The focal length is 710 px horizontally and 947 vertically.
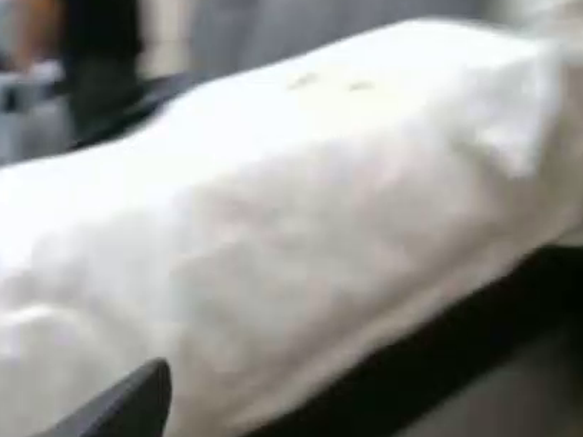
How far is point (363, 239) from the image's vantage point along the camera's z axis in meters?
0.894

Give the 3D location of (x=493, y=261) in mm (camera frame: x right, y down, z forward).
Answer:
(293, 47, 992)

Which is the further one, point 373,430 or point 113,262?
point 373,430

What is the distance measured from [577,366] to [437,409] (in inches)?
16.11

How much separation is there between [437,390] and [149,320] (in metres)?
0.459

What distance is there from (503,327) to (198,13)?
125.4 centimetres

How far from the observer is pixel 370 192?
908mm

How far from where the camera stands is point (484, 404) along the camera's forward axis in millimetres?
1098

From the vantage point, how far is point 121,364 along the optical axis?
752mm

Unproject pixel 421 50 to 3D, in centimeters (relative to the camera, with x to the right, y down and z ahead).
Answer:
(19.5, -18.6, 104.2)

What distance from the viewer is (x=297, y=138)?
2.980 ft

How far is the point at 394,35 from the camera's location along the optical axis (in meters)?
1.117

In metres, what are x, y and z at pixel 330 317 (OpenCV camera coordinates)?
(0.050, 0.092, 0.871)

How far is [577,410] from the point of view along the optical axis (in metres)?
1.278

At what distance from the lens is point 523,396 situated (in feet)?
3.821

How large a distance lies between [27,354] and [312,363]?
32.1 cm

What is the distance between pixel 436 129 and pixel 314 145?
0.183 meters

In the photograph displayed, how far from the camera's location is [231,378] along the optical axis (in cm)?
81.5

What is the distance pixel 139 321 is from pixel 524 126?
515 mm
